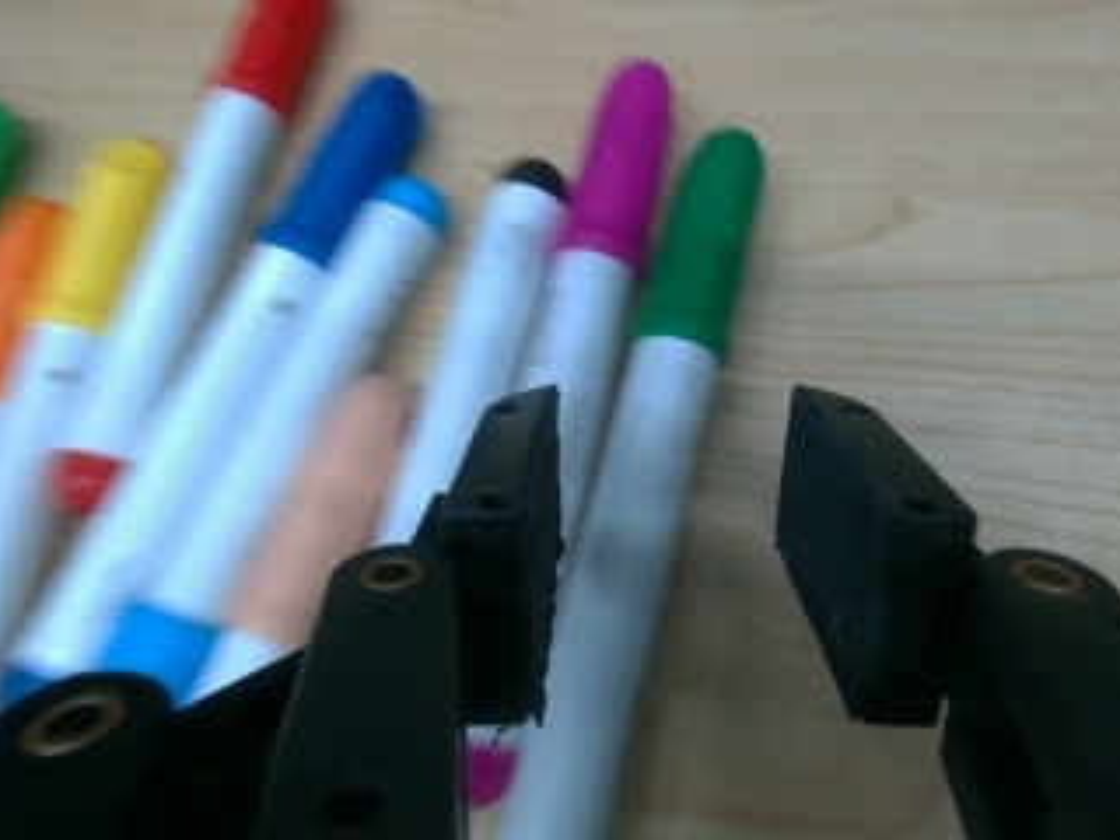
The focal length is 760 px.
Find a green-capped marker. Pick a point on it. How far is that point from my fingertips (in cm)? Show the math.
Where the fingertips would meet: at (657, 463), depth ≈ 11.2 cm
Green-capped marker: at (701, 239), depth ≈ 13.3 cm
Ahead = object depth − fingertip depth = 13.3 − 11.2 = 2.1 cm
Right of the fingertips ≈ 0.9 cm
Down from the fingertips ≈ -3.8 cm
Distance = √(ahead² + right² + down²) = √(2.1² + 0.9² + (-3.8)²) = 4.4 cm
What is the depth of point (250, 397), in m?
0.137
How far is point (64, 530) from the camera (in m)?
0.141
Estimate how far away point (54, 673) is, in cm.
12.0
